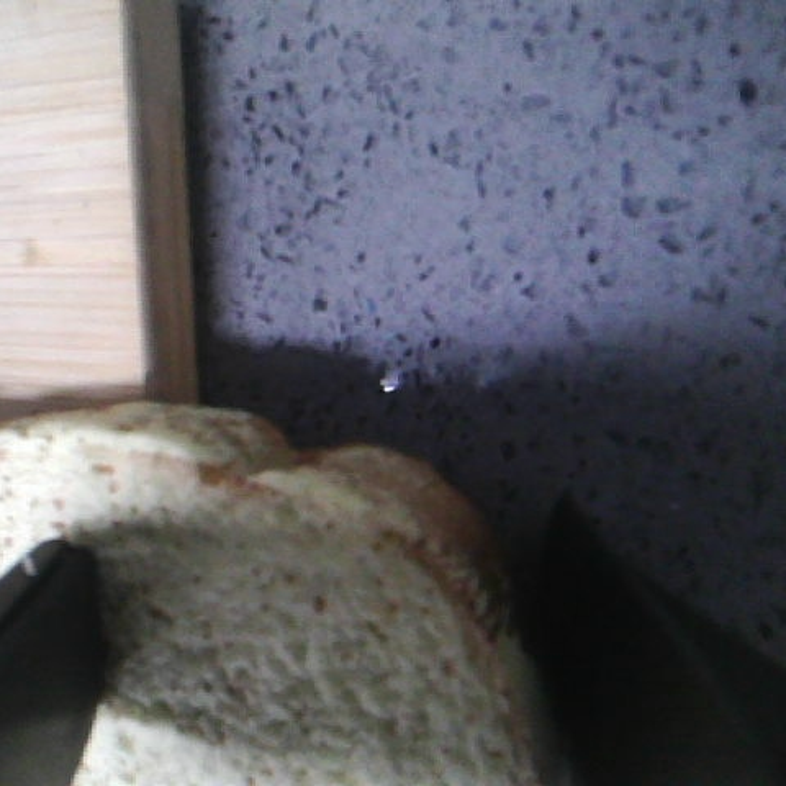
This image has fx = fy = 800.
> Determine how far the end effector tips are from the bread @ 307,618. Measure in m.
0.006 meters.
